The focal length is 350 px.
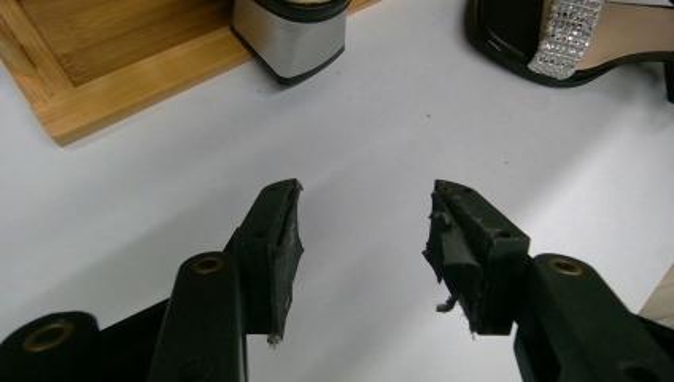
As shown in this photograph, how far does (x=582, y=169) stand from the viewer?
24.3 centimetres

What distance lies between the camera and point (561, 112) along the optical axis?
0.255 meters

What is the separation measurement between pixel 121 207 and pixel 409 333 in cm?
15.8

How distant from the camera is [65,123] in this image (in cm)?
16.3

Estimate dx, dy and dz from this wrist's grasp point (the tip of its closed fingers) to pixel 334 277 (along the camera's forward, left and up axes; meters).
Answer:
(0.066, 0.011, -0.037)

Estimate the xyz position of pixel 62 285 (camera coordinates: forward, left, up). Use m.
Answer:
(0.151, 0.121, -0.042)

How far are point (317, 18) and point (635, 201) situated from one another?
255 mm

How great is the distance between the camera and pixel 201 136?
0.610 feet

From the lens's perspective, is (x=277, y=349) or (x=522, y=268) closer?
(x=522, y=268)

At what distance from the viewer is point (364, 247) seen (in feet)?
0.619

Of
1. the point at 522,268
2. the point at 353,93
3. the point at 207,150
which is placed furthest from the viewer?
the point at 353,93

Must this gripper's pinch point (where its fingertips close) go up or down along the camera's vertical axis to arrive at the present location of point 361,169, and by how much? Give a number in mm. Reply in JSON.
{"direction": "up", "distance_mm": 20}

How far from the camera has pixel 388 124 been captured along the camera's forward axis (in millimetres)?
216

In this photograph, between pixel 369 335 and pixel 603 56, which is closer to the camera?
pixel 369 335

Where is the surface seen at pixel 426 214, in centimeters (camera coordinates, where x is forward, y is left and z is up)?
(20.4, -5.3, -1.3)

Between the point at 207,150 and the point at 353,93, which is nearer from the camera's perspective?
the point at 207,150

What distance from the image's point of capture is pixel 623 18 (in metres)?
0.265

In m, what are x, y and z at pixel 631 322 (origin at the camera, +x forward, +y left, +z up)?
(0.056, -0.048, -0.021)

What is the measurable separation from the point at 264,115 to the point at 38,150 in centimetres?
11.0

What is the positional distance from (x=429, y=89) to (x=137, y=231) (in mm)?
193

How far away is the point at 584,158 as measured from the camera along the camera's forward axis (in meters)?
0.247

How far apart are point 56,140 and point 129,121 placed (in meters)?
0.032

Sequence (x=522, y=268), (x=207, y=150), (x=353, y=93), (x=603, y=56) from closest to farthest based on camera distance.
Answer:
(x=522, y=268) → (x=207, y=150) → (x=353, y=93) → (x=603, y=56)

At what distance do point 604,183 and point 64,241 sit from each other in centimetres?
32.9

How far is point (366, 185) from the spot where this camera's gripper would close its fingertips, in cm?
8.8

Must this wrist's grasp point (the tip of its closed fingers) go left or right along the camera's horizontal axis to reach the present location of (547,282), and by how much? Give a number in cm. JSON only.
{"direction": "right", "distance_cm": 3.1}

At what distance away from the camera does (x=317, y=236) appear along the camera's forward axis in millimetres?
184
